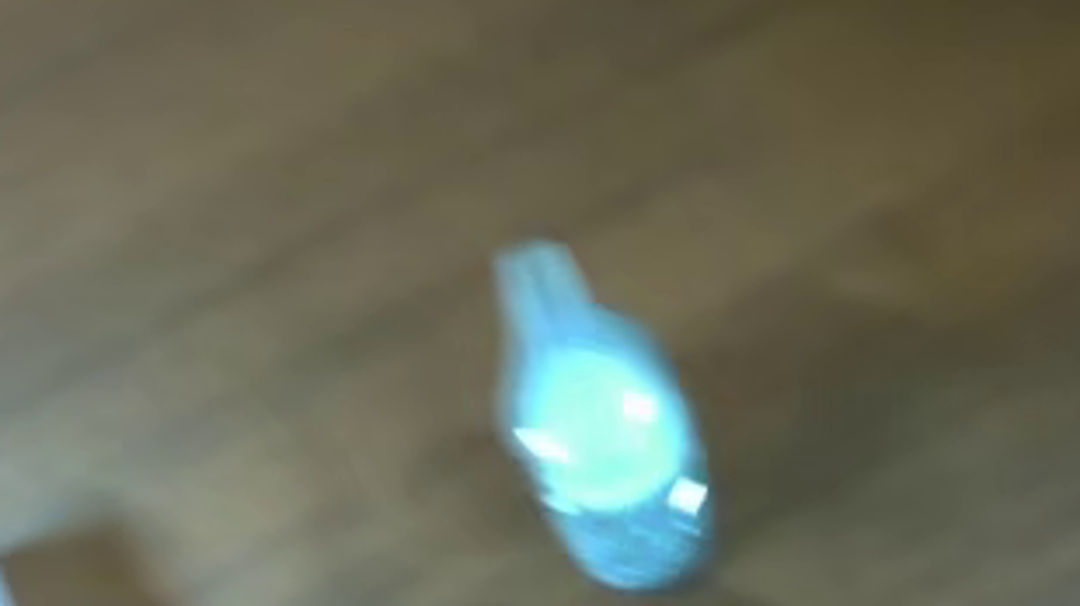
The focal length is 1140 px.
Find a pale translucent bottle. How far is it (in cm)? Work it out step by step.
Position in the image: (594, 412)
Edges: (517, 454), (673, 376)
Size in the image = √((673 − 517)² + (454 − 376)²) = 174 px
Physical size ≈ 4.1 cm
Depth = focal length × physical size ÷ size in the image = 1140 × 4.1 ÷ 174 = 26.9 cm
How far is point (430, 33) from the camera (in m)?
0.475
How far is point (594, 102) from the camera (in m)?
0.457
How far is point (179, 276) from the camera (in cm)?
46.6
